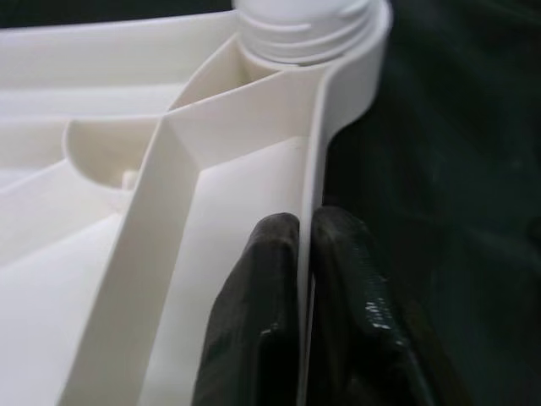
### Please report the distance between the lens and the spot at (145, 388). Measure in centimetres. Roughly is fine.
11

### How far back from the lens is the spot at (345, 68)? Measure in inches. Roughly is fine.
5

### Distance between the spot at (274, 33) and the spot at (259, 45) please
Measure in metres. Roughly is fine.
0.01

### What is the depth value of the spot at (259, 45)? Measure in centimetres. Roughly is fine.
12

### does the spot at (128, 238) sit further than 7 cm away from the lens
Yes

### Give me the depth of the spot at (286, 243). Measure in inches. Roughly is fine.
3

